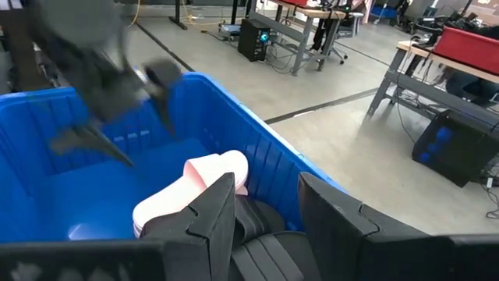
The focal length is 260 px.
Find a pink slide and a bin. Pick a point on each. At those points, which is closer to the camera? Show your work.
Pink slide: at (205, 168), depth: about 49.7 cm
Bin: at (72, 194), depth: about 55.6 cm
Depths: 49.7 < 55.6
Closer to the camera: pink slide
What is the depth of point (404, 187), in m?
2.036
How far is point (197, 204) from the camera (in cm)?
7.3
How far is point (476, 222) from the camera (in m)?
1.857
